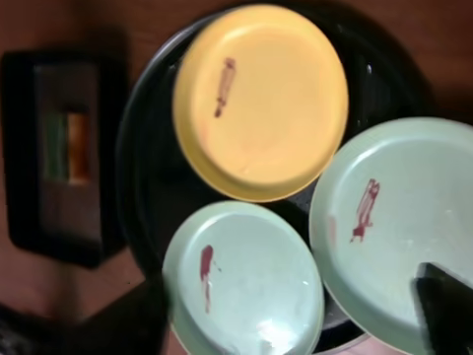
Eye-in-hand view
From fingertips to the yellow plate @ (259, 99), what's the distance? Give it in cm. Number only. 26.3
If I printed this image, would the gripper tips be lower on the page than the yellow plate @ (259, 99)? yes
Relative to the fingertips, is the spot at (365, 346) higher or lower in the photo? lower
